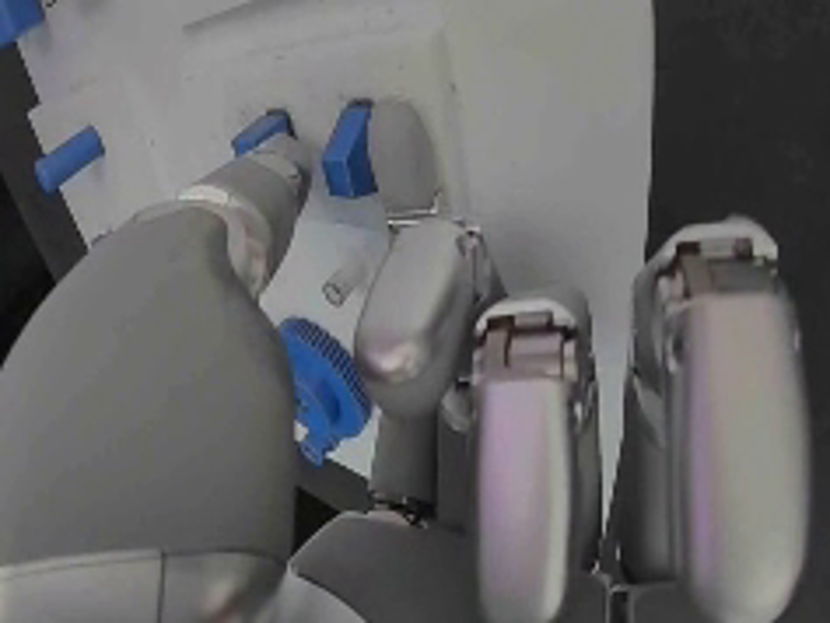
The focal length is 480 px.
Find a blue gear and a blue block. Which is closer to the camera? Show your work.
Blue gear: pixel (330, 400), depth ≈ 23.5 cm
Blue block: pixel (348, 166), depth ≈ 12.8 cm
Comparison: 12.8 < 23.5
Answer: blue block
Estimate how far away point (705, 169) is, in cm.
9.7
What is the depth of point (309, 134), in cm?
15.4
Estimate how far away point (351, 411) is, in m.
0.23
